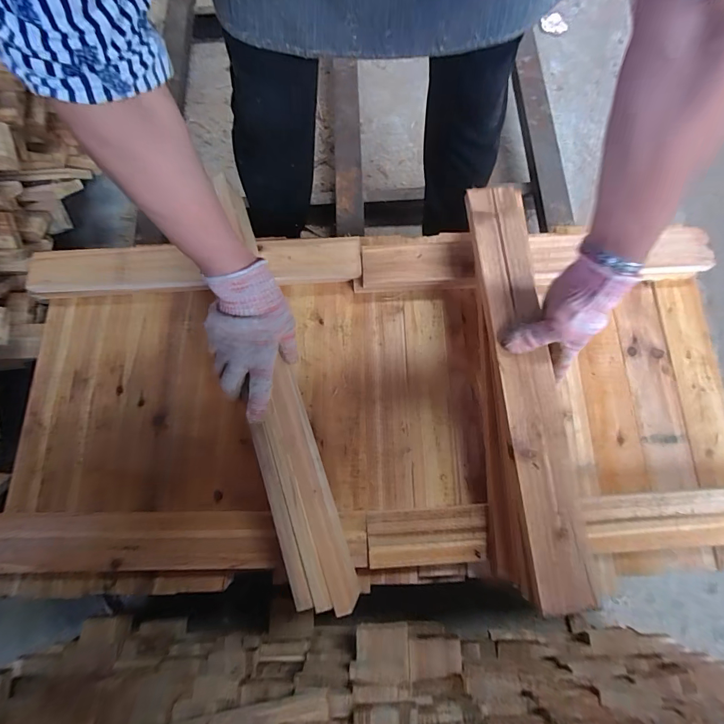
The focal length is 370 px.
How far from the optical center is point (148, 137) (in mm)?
294

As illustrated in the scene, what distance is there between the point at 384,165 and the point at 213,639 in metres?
1.123

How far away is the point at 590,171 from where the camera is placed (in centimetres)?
101.7

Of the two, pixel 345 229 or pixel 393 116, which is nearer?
pixel 345 229

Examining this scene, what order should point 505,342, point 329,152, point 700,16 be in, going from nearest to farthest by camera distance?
point 700,16 → point 505,342 → point 329,152

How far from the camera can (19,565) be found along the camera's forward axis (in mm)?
439

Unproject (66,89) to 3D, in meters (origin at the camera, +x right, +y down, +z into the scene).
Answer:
(-0.198, -0.183, 0.249)

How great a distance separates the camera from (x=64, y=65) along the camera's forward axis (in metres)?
0.238

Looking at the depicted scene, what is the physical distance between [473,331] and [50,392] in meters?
0.634

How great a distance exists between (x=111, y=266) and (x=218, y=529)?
0.418 metres

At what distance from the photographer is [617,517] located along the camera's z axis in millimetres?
455

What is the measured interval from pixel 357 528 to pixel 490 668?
0.287 metres

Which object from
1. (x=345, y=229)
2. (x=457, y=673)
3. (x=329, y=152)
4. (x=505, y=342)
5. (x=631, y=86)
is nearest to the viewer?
(x=631, y=86)

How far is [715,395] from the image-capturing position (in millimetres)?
526

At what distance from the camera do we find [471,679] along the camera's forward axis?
0.482 metres

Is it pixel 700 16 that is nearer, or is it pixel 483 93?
pixel 700 16

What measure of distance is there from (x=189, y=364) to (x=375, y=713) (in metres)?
0.497

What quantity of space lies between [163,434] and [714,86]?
0.651 metres

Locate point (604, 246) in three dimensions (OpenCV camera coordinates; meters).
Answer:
(0.238, -0.114, 0.366)

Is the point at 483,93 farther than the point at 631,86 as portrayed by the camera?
Yes

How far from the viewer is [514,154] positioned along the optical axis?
973 millimetres

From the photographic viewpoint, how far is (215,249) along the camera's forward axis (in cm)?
36.8

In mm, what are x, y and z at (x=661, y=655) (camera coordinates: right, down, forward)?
(434, 425, 539)
